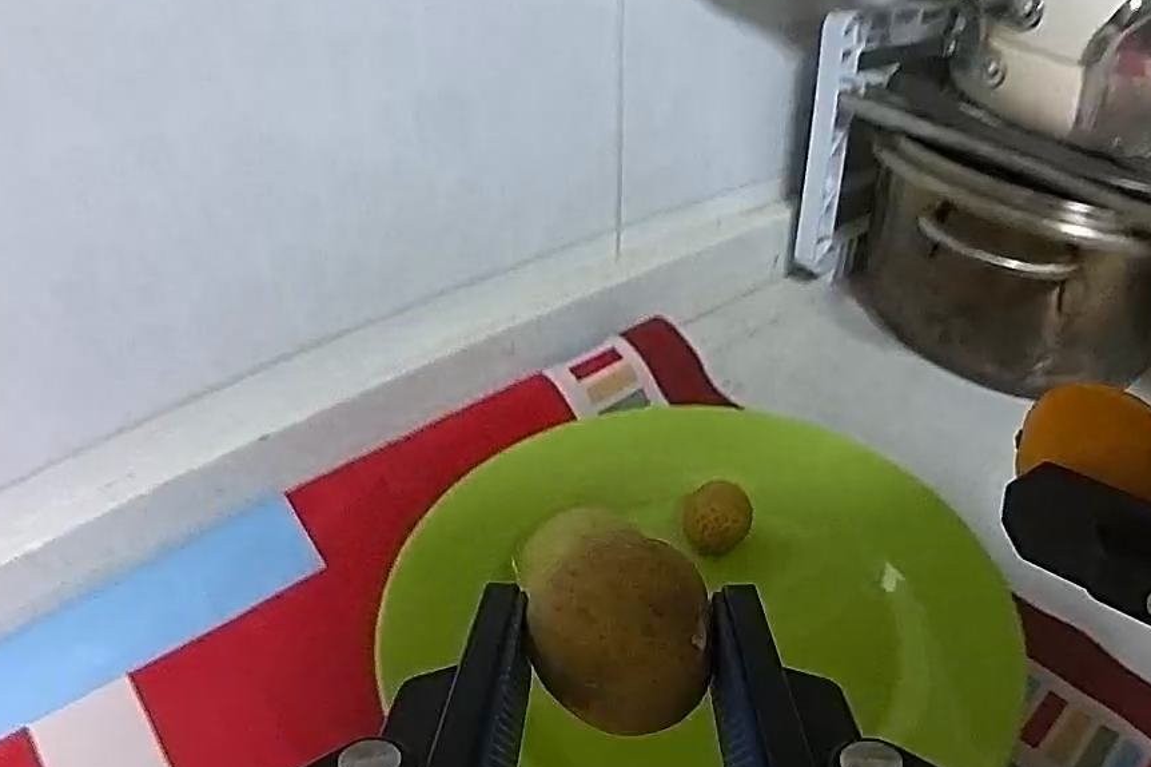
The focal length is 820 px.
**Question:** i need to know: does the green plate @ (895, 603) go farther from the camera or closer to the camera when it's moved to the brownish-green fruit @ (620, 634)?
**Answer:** Closer

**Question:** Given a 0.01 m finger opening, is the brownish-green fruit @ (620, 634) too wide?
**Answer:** Yep

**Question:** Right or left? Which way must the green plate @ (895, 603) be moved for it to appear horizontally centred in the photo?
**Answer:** Left

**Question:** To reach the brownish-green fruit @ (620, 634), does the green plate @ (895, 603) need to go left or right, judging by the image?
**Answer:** Left

